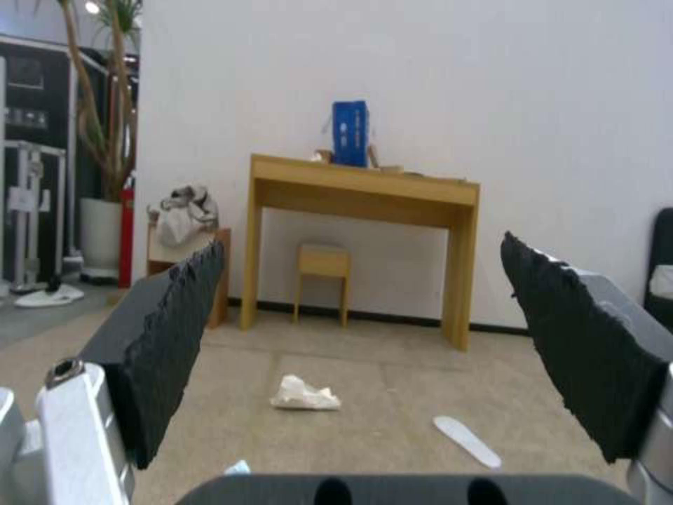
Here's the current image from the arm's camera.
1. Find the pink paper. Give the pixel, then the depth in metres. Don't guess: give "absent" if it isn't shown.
absent
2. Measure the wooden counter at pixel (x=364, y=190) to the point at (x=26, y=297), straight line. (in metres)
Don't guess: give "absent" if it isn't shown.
2.08
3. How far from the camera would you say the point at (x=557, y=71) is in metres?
2.46
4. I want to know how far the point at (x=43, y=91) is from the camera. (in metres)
2.64
